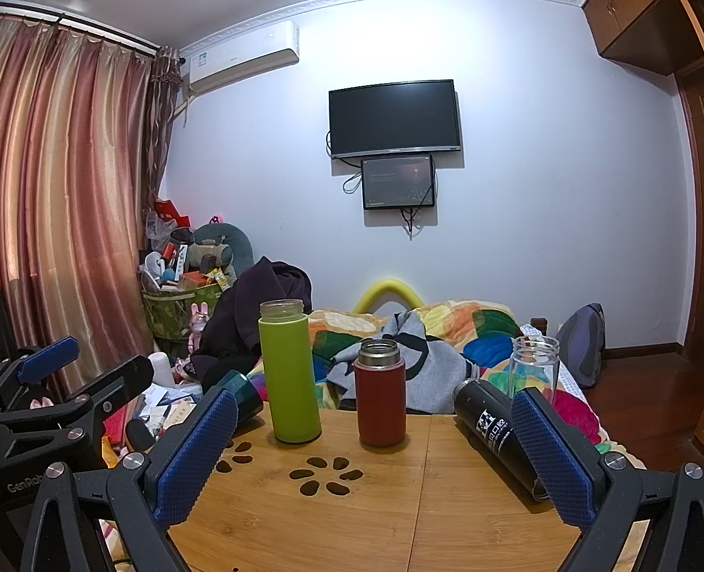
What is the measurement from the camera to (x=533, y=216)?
165.6 centimetres

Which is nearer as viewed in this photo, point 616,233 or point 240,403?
point 240,403

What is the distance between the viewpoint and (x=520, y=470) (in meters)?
0.246

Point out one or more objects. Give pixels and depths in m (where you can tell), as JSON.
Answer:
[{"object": "clear glass jar", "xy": [534, 369]}, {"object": "green cup", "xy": [243, 398], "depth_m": 0.415}, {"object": "black bottle", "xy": [501, 438], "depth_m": 0.290}]

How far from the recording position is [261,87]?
1.904 meters

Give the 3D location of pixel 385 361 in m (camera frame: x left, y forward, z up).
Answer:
(-0.038, 0.367, -0.087)

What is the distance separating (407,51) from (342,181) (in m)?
0.955

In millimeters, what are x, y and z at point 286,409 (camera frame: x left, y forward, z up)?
(84, 386, -155)

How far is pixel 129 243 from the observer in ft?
5.734

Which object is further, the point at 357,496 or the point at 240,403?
the point at 240,403

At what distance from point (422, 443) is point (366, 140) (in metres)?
1.730

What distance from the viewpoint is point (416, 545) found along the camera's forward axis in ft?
0.690

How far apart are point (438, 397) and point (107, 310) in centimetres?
185.8

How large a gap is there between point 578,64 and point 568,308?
1.627m

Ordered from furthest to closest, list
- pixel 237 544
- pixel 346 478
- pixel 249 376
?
pixel 249 376, pixel 346 478, pixel 237 544

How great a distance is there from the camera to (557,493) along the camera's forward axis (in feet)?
0.213

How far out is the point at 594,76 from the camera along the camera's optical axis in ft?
4.411

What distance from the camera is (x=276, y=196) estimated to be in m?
2.016
